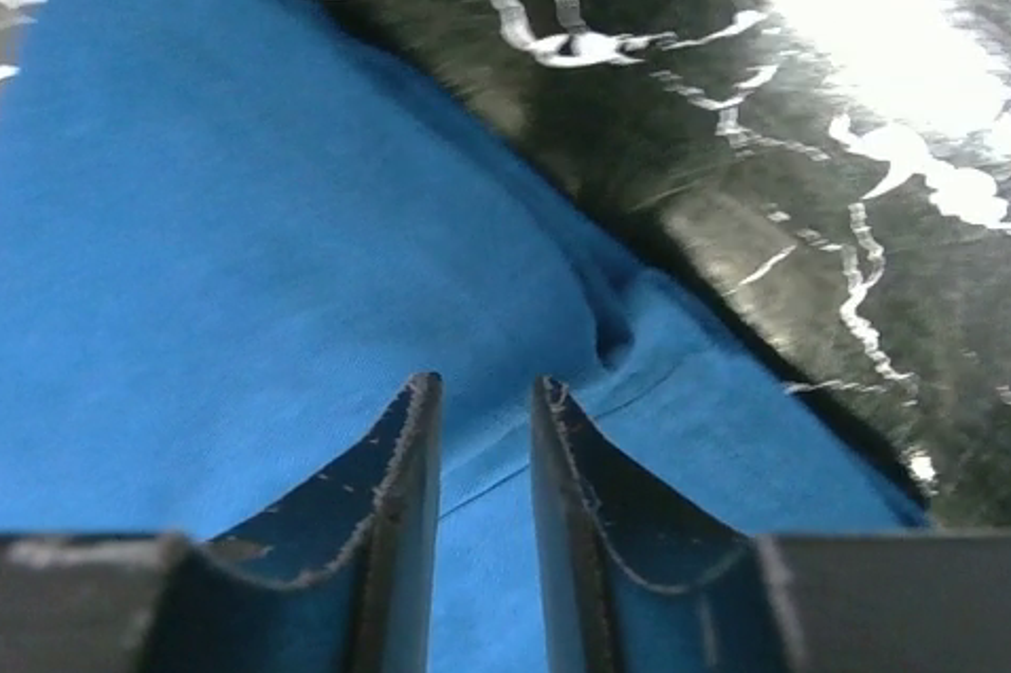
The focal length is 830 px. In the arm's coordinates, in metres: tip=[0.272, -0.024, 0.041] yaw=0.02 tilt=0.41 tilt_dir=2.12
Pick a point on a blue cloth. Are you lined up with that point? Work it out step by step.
Blue cloth: pixel (223, 225)
Spot straight below the gripper: (513, 316)
Offset right in the image ≈ -0.063 m
Offset up in the image ≈ 0.015 m
Image right, in the arm's axes = (cos(yaw), sin(yaw)) = (cos(0.02), sin(0.02)) = (1.000, 0.020)
Image up, in the arm's axes = (-sin(yaw), cos(yaw)) = (-0.020, 1.000)
Move = offset right × image right + offset up × image up = -0.063 × (1.000, 0.020) + 0.015 × (-0.020, 1.000) = (-0.063, 0.014) m
Target = tip + move = (0.272, -0.024) + (-0.063, 0.014) = (0.209, -0.010) m
Distance to move = √((-0.063)² + 0.014²) = 0.065 m
Lined up (within 0.02 m)? 0.065 ≥ 0.02, so no
